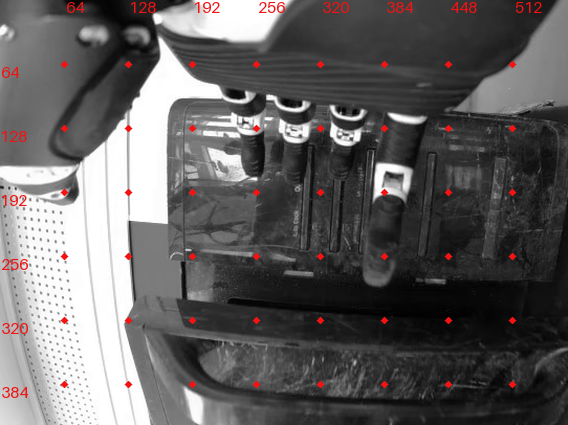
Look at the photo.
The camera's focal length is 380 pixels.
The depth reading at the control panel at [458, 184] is 21 cm.
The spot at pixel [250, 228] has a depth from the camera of 23 cm.
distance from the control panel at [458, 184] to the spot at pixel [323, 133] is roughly 9 cm
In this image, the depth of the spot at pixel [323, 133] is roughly 21 cm.
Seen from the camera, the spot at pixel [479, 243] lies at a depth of 22 cm.
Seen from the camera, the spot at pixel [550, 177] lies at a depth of 20 cm.
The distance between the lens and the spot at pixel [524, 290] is 24 cm.
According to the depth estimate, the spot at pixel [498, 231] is 21 cm from the camera.
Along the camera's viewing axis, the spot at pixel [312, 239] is 23 cm out.
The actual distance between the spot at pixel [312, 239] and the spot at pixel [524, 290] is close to 16 cm.
